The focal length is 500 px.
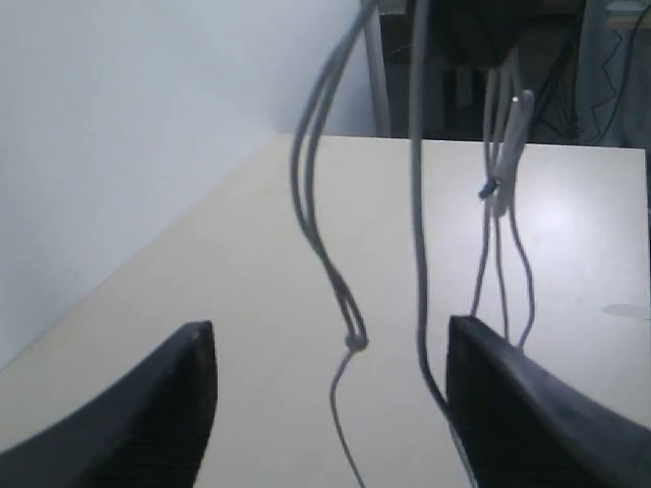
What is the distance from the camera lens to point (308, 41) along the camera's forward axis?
1198mm

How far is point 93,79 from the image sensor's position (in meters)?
0.697

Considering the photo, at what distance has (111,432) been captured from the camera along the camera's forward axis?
73 mm

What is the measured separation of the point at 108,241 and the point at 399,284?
0.438 meters

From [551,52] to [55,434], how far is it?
3810 millimetres

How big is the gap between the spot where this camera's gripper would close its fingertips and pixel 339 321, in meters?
0.491

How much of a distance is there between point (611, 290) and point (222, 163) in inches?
26.87

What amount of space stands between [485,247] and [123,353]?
47.5cm

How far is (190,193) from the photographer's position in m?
0.901

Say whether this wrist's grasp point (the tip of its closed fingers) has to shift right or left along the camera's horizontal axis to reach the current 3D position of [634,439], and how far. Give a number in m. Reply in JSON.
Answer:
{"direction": "right", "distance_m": 0.040}

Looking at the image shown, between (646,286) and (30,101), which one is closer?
(646,286)

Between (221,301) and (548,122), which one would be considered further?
(548,122)

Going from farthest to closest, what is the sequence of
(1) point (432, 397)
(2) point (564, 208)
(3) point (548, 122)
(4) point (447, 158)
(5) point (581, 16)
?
(3) point (548, 122) → (5) point (581, 16) → (4) point (447, 158) → (2) point (564, 208) → (1) point (432, 397)

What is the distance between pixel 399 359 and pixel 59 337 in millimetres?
450

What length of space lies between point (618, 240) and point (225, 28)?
2.403ft

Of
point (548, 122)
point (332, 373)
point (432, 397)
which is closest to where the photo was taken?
point (432, 397)

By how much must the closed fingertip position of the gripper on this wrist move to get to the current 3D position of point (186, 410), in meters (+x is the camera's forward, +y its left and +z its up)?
(-0.022, 0.028, -0.005)

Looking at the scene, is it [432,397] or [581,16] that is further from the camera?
[581,16]

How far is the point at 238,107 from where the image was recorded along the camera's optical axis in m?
0.993

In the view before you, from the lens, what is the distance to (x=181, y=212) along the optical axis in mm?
885

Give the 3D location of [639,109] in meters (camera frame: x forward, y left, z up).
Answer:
(2.115, -1.318, 0.467)

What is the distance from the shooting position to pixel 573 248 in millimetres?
641

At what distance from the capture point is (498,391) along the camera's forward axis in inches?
3.48

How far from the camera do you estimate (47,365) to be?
0.629m

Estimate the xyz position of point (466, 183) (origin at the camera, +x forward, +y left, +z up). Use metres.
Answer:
(0.815, -0.232, 0.061)

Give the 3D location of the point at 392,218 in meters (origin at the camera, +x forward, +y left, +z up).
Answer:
(0.768, -0.105, 0.004)

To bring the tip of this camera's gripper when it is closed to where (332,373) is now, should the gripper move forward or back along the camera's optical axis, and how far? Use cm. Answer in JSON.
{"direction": "forward", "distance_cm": 41.9}
